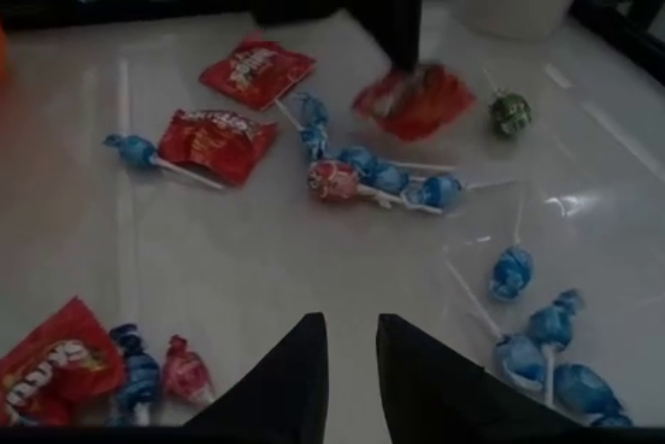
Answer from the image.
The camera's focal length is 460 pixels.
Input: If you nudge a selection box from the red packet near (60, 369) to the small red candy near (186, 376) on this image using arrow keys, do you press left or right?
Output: right
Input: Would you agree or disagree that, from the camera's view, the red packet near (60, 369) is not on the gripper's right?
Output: agree
